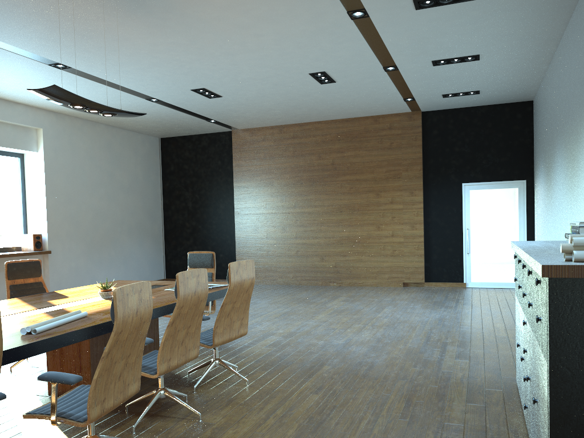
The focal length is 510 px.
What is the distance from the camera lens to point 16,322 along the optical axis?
358 centimetres

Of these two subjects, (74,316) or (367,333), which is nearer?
(74,316)

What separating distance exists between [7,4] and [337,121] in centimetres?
725

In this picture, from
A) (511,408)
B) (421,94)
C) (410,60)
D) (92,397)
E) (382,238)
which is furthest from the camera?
(382,238)

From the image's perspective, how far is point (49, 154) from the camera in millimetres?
9628

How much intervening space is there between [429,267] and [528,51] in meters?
4.96

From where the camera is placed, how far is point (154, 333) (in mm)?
5088

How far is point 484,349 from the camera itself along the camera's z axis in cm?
555

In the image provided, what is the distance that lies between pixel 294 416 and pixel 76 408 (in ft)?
5.13

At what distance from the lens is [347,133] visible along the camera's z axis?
1113 cm

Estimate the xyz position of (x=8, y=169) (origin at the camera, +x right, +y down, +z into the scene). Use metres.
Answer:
(-5.26, -1.35, 9.39)

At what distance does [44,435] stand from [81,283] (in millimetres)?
7293

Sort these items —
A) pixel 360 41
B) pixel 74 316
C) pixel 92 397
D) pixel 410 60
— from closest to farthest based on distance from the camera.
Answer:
pixel 92 397, pixel 74 316, pixel 360 41, pixel 410 60

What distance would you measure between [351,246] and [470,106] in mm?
3783

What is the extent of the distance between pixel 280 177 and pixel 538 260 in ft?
31.3

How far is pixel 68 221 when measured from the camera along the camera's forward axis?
32.9 feet

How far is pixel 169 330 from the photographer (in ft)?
11.7

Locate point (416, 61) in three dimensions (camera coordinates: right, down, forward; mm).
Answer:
(1796, -2601, 7282)

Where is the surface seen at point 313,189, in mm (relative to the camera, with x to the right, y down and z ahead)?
(485, -1197, 11467)

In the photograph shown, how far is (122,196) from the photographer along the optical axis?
11.6 meters

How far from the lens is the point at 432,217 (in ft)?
35.0

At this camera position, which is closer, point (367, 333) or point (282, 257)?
point (367, 333)

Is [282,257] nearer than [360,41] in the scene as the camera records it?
No
